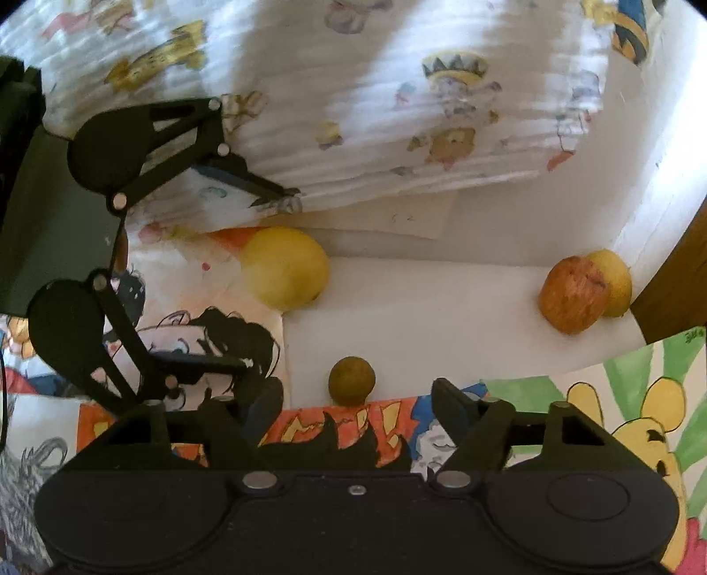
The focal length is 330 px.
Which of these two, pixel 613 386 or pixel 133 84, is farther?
pixel 613 386

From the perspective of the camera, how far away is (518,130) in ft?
0.549

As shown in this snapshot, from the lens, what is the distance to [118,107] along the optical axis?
12.4cm

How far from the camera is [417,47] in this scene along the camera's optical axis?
13.2cm

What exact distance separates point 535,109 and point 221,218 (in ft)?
0.711

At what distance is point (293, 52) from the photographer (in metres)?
0.132

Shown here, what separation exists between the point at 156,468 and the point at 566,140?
26.1cm

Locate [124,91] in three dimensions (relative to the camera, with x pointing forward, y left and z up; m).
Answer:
(0.117, 0.127, 0.117)

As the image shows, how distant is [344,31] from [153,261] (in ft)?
0.707

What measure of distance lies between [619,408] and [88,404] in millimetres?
388

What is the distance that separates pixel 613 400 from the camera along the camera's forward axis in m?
0.204

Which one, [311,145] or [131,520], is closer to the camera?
[131,520]

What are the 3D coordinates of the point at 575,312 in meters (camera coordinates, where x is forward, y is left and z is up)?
(0.227, -0.178, -0.006)

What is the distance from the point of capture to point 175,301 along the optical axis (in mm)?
215

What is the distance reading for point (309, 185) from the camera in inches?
7.64

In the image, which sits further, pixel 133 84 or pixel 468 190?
pixel 468 190

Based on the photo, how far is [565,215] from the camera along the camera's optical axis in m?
0.255

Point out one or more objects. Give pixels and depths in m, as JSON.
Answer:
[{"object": "big yellow fruit", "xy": [286, 266], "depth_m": 0.197}, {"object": "apple", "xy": [575, 294], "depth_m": 0.224}, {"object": "small olive-green fruit", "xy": [351, 381], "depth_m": 0.179}]
